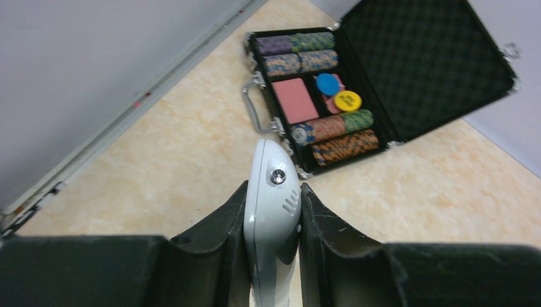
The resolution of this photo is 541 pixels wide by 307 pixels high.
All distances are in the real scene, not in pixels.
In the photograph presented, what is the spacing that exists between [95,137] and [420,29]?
0.580m

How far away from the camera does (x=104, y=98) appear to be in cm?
42.4

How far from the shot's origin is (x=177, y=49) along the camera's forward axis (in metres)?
0.514

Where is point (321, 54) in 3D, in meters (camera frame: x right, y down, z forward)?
(0.094, -0.199, 0.552)

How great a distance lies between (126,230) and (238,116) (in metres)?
0.251

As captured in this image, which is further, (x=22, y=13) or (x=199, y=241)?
(x=22, y=13)

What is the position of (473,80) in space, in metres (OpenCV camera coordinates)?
(0.325, -0.119, 0.447)

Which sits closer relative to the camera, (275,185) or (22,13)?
(275,185)

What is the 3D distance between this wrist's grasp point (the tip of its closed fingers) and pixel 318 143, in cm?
35.2

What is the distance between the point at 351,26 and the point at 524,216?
0.591 m

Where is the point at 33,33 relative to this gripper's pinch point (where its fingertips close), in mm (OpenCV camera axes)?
(-236, -136, 117)

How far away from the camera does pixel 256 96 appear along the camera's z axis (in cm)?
51.9

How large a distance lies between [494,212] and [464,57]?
0.372m

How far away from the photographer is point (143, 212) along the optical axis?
39.5 centimetres

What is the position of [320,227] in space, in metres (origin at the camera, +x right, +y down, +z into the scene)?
(0.014, 0.023, 0.085)

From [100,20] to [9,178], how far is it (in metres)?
0.236

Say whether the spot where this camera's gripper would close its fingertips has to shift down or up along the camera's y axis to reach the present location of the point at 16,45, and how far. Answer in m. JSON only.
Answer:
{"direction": "up", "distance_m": 0.122}

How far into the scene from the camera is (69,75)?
0.336 metres

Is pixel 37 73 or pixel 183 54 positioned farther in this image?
pixel 183 54

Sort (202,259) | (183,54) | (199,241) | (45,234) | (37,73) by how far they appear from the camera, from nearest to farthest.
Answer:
(202,259)
(199,241)
(37,73)
(45,234)
(183,54)

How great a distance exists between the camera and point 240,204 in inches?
4.26

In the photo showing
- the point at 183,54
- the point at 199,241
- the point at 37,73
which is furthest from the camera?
the point at 183,54

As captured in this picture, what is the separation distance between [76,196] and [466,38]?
642mm

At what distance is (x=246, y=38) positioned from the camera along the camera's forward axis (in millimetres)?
520

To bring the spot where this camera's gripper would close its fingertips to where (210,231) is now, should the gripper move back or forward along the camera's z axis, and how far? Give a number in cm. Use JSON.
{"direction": "back", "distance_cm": 6.8}

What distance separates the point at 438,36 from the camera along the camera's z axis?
1.559ft

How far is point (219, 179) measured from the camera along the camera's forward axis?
0.446 meters
